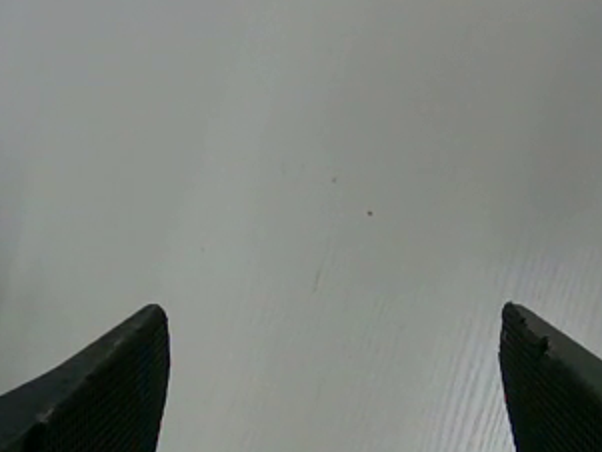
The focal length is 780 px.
- The point at 395,351 is how far from the camera?
A: 57.2 centimetres
B: 38.1 centimetres
C: 129.3 centimetres
D: 86.0 centimetres
- B
- The point at 561,447 is how far from the camera?
A: 10.7 centimetres
B: 27.9 centimetres
C: 45.1 centimetres
D: 17.3 centimetres
- A
- The point at 481,391 is how far from the camera?
A: 21.6 centimetres
B: 35.2 centimetres
- B
- The point at 487,449 is how far from the camera?
A: 34.7 centimetres
B: 63.9 centimetres
- A
- The point at 167,237 is how far from the camera?
A: 81.4 centimetres
B: 48.4 centimetres
C: 137.0 centimetres
D: 230.6 centimetres
- B
